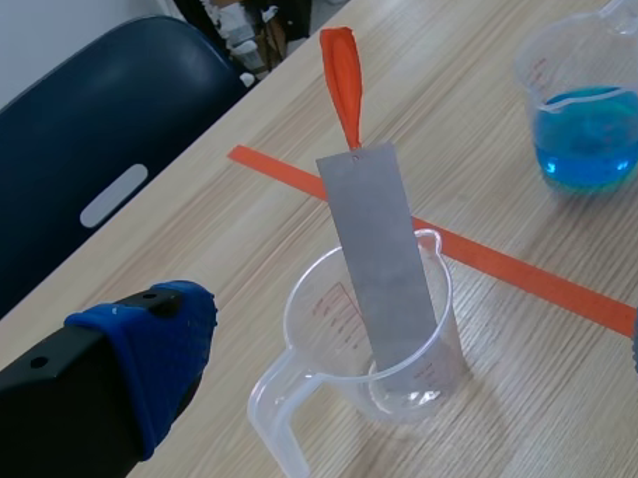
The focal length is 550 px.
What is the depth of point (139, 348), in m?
0.095
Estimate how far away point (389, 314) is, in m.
0.323
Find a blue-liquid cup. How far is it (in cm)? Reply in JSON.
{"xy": [589, 69], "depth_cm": 39.5}
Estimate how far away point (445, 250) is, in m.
0.405
